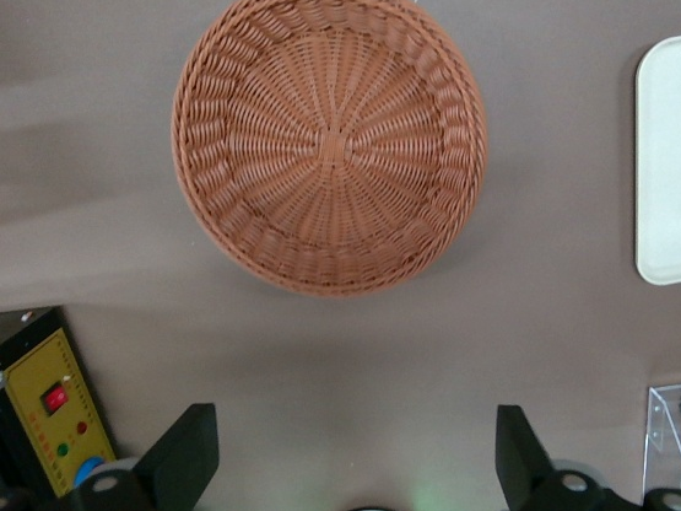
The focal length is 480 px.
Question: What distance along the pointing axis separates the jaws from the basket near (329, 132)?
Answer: 33.8 centimeters.

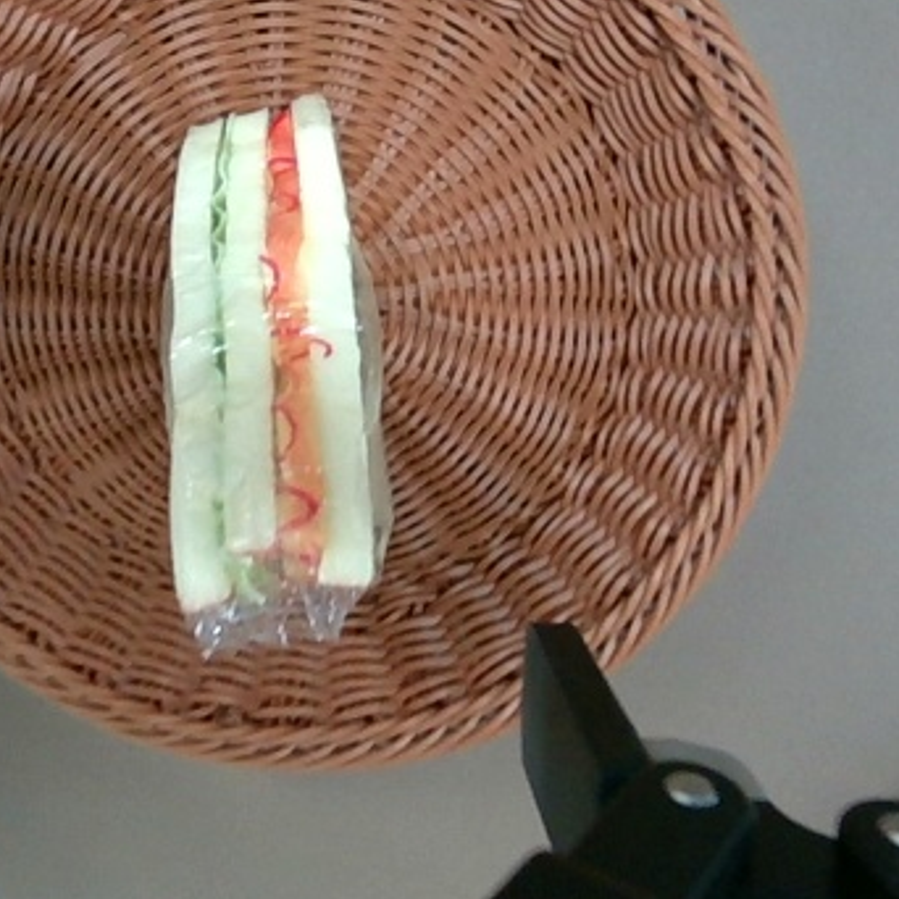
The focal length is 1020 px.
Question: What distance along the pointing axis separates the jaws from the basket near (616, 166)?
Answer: 18.0 centimeters.

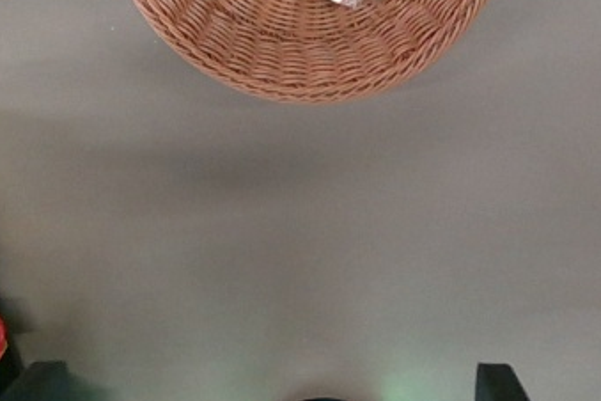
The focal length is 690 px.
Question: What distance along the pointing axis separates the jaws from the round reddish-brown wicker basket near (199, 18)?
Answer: 39.8 centimeters.

